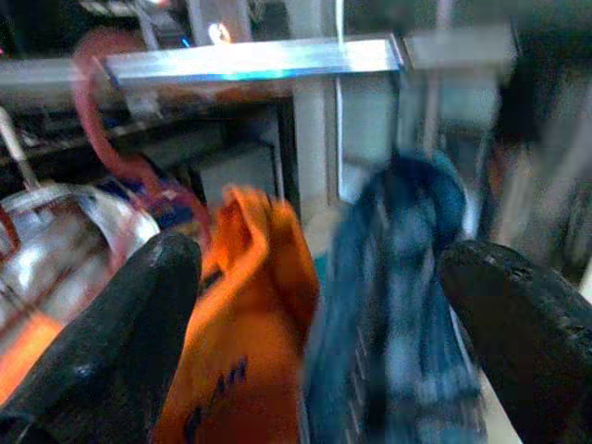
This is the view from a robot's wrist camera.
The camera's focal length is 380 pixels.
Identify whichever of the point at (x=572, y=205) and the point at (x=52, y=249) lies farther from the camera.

the point at (x=572, y=205)

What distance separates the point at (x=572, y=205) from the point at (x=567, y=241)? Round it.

9 cm

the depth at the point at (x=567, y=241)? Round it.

97 cm

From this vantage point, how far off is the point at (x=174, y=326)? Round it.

8 cm

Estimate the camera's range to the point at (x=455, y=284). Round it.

10 cm

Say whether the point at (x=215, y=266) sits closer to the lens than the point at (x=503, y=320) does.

no

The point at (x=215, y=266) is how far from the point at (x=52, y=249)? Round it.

17 cm

